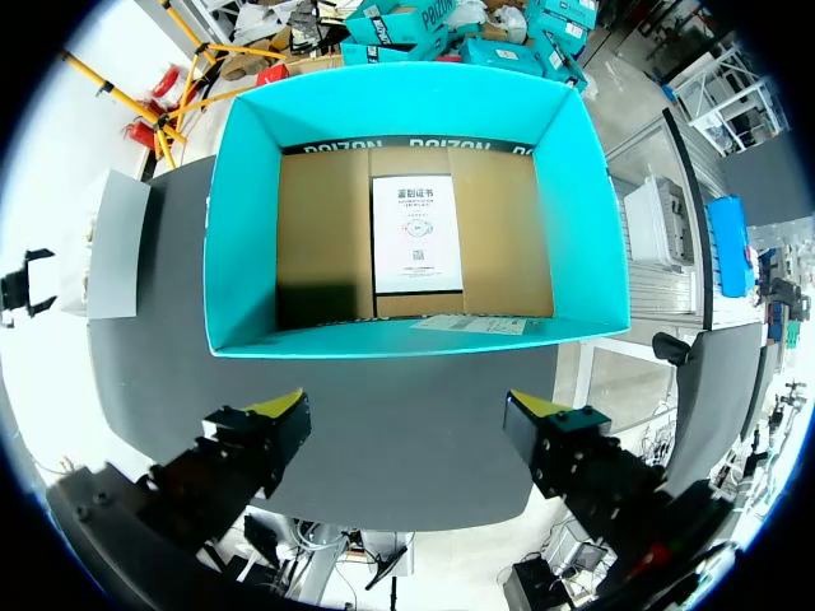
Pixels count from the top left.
* **width (the white printed sheet):** 11.3 centimetres
